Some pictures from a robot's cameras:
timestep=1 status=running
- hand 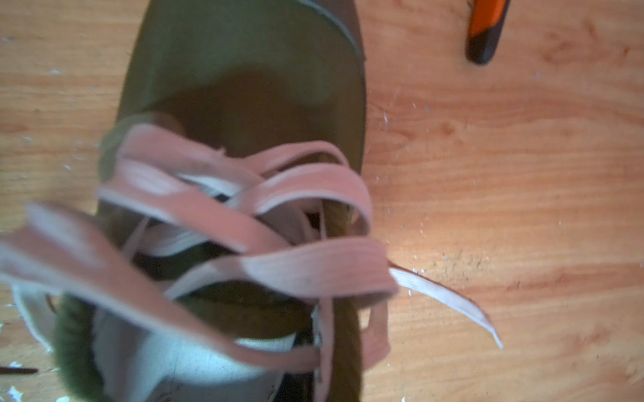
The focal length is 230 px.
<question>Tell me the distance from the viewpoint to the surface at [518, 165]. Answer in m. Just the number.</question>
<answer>0.172</answer>
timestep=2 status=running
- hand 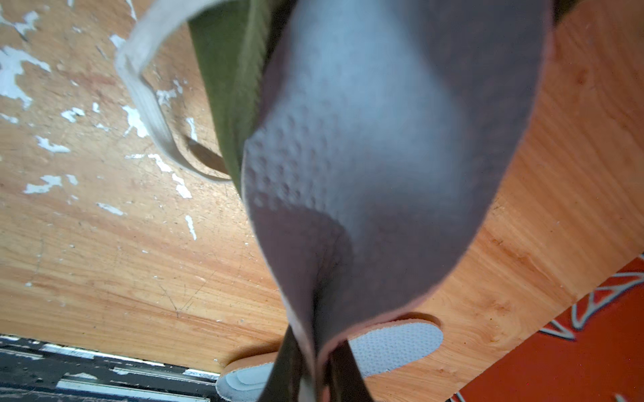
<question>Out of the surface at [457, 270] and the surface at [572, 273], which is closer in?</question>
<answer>surface at [457, 270]</answer>
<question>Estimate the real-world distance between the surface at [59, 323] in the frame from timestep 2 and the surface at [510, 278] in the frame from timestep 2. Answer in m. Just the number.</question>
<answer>0.414</answer>
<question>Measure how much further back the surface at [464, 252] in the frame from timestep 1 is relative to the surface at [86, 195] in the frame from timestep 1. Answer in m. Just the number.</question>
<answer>0.048</answer>
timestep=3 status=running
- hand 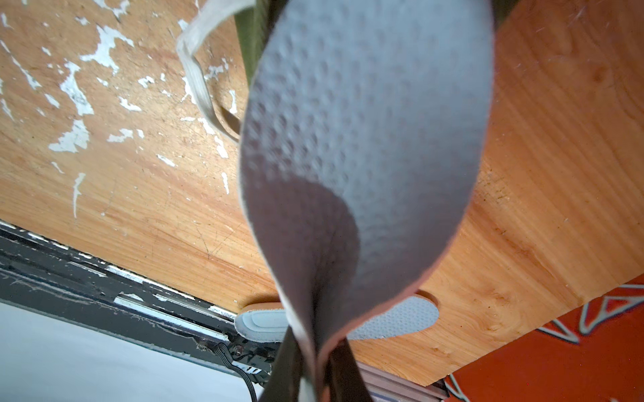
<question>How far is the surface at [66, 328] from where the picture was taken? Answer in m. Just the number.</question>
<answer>0.282</answer>
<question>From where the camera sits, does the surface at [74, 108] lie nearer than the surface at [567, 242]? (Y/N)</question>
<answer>Y</answer>
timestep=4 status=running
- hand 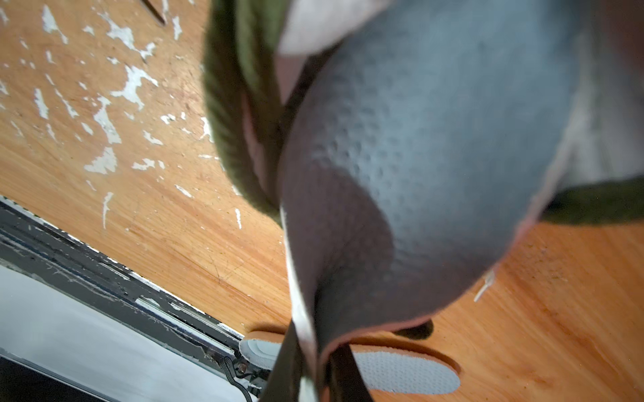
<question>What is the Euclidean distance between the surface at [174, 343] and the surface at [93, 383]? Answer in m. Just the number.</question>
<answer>0.349</answer>
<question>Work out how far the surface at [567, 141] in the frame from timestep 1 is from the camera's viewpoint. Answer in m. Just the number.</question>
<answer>0.179</answer>
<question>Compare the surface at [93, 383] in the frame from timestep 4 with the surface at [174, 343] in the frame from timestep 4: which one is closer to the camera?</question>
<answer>surface at [174, 343] in the frame from timestep 4</answer>
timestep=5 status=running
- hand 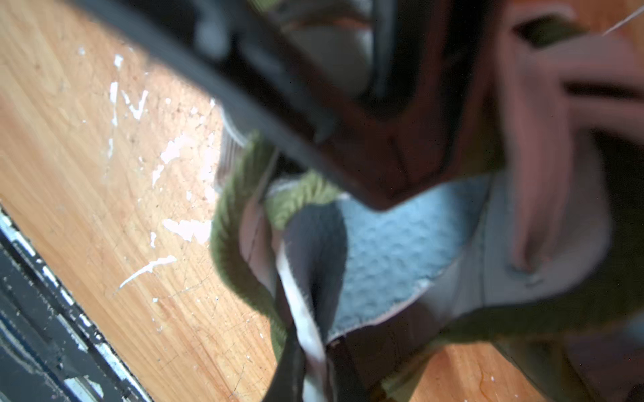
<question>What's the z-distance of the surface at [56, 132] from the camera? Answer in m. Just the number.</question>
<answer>0.136</answer>
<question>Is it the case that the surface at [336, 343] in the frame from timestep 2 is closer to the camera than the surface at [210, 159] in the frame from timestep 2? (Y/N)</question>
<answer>Y</answer>
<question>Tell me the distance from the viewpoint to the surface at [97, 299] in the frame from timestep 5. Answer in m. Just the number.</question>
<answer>0.166</answer>
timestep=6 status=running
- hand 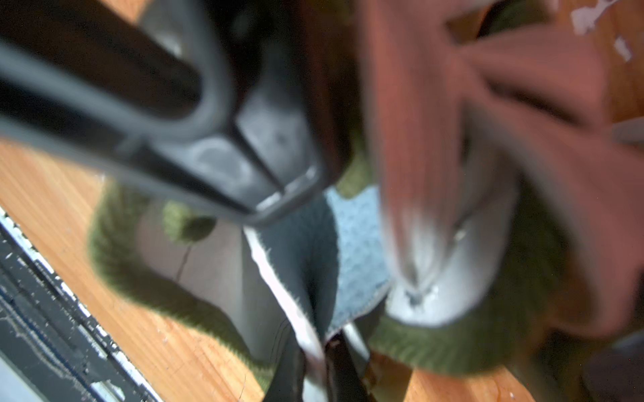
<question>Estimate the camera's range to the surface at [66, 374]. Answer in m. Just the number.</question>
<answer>0.207</answer>
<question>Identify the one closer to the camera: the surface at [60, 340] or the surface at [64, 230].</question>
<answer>surface at [64, 230]</answer>
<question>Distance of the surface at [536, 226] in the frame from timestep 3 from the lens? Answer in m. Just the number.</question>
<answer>0.222</answer>
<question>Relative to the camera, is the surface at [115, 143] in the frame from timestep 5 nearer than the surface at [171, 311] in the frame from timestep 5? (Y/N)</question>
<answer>Y</answer>
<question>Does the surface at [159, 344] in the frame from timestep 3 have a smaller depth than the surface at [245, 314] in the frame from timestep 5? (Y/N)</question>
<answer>N</answer>
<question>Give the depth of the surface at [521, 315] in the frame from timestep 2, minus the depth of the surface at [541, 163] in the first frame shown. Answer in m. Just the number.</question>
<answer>0.102</answer>
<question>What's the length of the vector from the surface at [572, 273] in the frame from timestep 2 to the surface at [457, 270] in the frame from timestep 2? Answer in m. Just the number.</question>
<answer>0.157</answer>
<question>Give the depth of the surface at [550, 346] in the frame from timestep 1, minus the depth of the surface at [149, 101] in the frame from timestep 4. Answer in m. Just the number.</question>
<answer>0.046</answer>
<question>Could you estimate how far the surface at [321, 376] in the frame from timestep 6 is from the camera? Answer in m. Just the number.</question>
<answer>0.074</answer>
